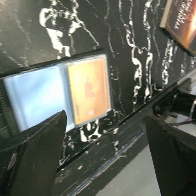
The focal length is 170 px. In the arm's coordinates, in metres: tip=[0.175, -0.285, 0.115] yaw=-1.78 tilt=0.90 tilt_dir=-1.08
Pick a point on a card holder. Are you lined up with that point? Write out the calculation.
Card holder: at (55, 93)
Where the gripper would land if lowered vertically: (56, 92)
Gap right in the picture ≈ -0.002 m
Gap up in the picture ≈ 0.000 m
Picture right, in the arm's axes = (cos(yaw), sin(yaw)) = (cos(-1.78), sin(-1.78)) = (-0.208, -0.978)
Picture up, in the arm's axes = (-sin(yaw), cos(yaw)) = (0.978, -0.208)
Move = gap right × picture right + gap up × picture up = -0.002 × (-0.208, -0.978) + 0.000 × (0.978, -0.208) = (0.000, 0.002) m
New position = tip + move = (0.175, -0.285) + (0.000, 0.002) = (0.175, -0.283) m
Distance to move = √(0.000² + 0.002²) = 0.002 m
Lined up (within 0.02 m)? 0.002 < 0.02, so yes
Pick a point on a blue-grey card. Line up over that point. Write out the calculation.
Blue-grey card: at (35, 95)
Where the gripper would land if lowered vertically: (56, 92)
Gap right in the picture ≈ -0.026 m
Gap up in the picture ≈ 0.002 m
Picture right, in the arm's axes = (cos(yaw), sin(yaw)) = (cos(-1.78), sin(-1.78)) = (-0.208, -0.978)
Picture up, in the arm's axes = (-sin(yaw), cos(yaw)) = (0.978, -0.208)
Move = gap right × picture right + gap up × picture up = -0.026 × (-0.208, -0.978) + 0.002 × (0.978, -0.208) = (0.007, 0.025) m
New position = tip + move = (0.175, -0.285) + (0.007, 0.025) = (0.182, -0.260) m
Distance to move = √(0.007² + 0.025²) = 0.026 m
Lined up before the move (within 0.02 m)? 0.026 ≥ 0.02, so no
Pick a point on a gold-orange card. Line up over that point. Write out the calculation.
Gold-orange card: at (88, 90)
Where the gripper would land if lowered vertically: (56, 92)
Gap right in the picture ≈ 0.046 m
Gap up in the picture ≈ -0.007 m
Picture right, in the arm's axes = (cos(yaw), sin(yaw)) = (cos(-1.78), sin(-1.78)) = (-0.208, -0.978)
Picture up, in the arm's axes = (-sin(yaw), cos(yaw)) = (0.978, -0.208)
Move = gap right × picture right + gap up × picture up = 0.046 × (-0.208, -0.978) + (-0.007) × (0.978, -0.208) = (-0.016, -0.044) m
New position = tip + move = (0.175, -0.285) + (-0.016, -0.044) = (0.159, -0.329) m
Distance to move = √((-0.016)² + (-0.044)²) = 0.047 m
Lined up before the move (within 0.02 m)? 0.047 ≥ 0.02, so no
